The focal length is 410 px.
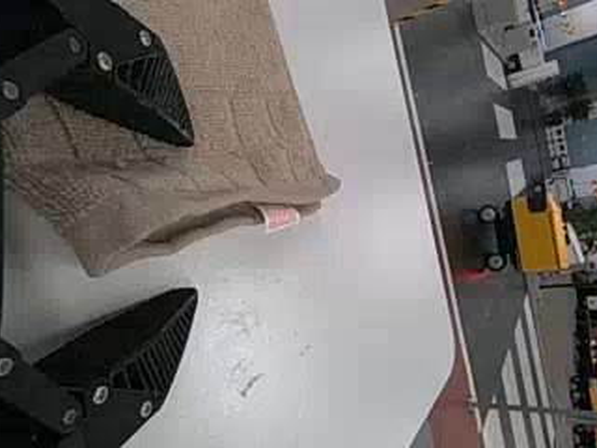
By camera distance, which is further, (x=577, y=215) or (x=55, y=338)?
(x=577, y=215)

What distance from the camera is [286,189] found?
26.0 centimetres

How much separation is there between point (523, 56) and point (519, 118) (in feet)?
3.969

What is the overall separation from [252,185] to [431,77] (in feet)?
12.651

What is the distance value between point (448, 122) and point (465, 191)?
2.340 feet

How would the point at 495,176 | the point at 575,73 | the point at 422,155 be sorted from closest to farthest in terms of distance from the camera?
the point at 422,155 → the point at 495,176 → the point at 575,73

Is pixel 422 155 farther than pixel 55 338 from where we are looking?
Yes

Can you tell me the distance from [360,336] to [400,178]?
7.20 inches

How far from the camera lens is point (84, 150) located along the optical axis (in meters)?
0.181

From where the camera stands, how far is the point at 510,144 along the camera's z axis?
6.615 meters

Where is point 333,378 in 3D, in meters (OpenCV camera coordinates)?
(0.025, 0.107, 0.280)

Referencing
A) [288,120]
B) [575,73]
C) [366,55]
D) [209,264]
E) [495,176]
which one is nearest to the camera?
[209,264]

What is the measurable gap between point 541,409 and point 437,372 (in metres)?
2.772

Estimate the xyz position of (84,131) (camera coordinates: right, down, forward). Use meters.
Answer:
(-0.090, -0.039, 0.181)

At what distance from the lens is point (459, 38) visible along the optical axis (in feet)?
15.825

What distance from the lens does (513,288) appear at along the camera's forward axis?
4.946 meters

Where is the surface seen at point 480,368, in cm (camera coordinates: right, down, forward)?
(157.6, 125.5, 335.2)

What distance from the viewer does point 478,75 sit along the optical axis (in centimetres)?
540.2

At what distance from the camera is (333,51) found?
35.0 centimetres

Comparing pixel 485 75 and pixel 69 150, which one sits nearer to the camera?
pixel 69 150

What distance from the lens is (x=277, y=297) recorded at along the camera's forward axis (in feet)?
0.824

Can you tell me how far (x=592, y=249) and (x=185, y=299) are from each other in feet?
29.534

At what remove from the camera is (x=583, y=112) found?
11.653m
